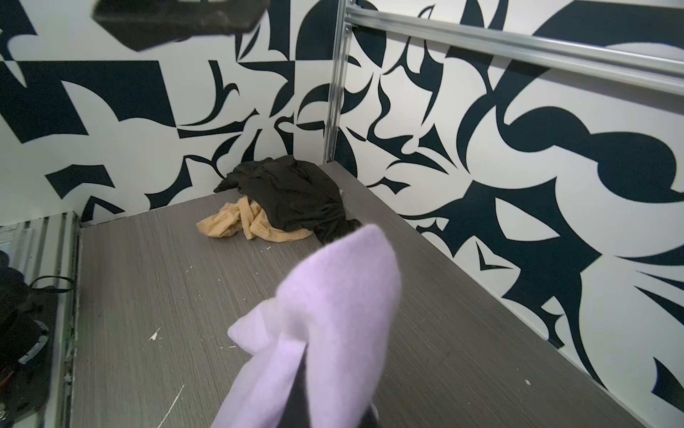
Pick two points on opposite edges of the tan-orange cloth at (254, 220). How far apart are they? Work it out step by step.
Actual span: about 7.7 cm
Endpoints: (253, 237), (256, 202)
Apparent span = sqrt((256 - 253)^2 + (237 - 202)^2) = 35 px
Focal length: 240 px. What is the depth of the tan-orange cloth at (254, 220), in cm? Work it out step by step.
Depth = focal length * actual span / apparent span = 240 * 7.7 / 35 = 52.8 cm
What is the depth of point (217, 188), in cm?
70.8
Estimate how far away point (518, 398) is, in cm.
38.5
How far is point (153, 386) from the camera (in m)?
0.347
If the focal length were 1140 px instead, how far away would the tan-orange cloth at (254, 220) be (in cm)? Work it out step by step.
Depth = focal length * actual span / apparent span = 1140 * 7.7 / 35 = 250.8 cm
